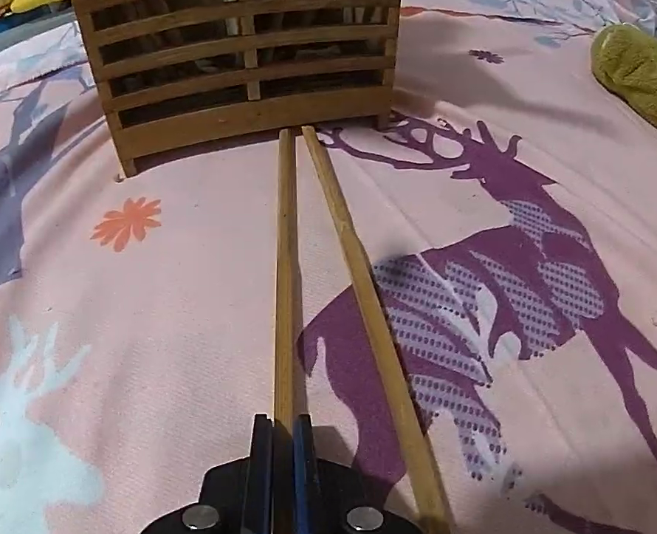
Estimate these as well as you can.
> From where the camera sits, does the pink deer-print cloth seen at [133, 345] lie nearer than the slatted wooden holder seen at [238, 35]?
yes
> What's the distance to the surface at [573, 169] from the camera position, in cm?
roughly 21.6 cm
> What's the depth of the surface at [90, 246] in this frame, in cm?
roughly 16.9 cm
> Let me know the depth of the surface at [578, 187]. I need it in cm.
roughly 20.4 cm
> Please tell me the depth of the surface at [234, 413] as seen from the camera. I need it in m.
roughly 0.127 m
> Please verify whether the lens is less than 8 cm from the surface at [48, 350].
no
